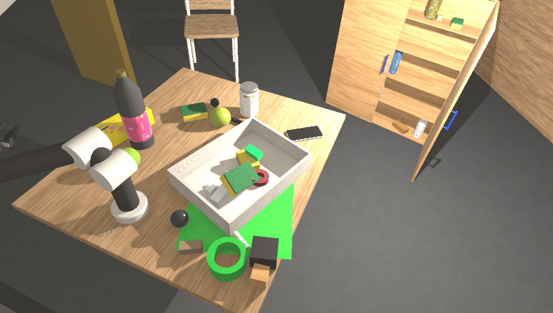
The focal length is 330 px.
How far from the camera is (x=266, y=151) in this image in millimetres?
1263

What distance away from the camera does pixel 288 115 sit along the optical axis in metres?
1.430

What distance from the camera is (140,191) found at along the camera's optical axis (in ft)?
3.616

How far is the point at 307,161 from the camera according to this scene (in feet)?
3.813

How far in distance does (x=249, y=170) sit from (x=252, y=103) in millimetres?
367

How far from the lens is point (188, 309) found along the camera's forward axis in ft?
5.217

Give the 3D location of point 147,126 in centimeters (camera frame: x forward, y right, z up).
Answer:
(119.1, -47.0, 10.8)

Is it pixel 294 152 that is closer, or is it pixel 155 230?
pixel 155 230

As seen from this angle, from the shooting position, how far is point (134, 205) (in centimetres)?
100.2

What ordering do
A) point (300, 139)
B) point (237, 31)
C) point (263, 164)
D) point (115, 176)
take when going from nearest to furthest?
point (115, 176) < point (263, 164) < point (300, 139) < point (237, 31)

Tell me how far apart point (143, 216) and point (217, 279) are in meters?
0.317

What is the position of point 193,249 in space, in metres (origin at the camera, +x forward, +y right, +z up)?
(0.938, -0.237, -0.266)

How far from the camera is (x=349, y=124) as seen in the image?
8.689 ft

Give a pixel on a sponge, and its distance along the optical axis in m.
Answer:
(239, 178), 1.055 m

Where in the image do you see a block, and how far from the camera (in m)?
(219,196), 1.059 m

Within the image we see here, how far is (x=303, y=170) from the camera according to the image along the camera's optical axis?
1.176 meters

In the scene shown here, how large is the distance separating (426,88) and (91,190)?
6.986 feet

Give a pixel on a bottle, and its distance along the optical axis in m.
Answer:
[133,112], 1.113 m

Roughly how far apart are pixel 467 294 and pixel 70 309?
6.476 feet

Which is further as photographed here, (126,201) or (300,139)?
(300,139)
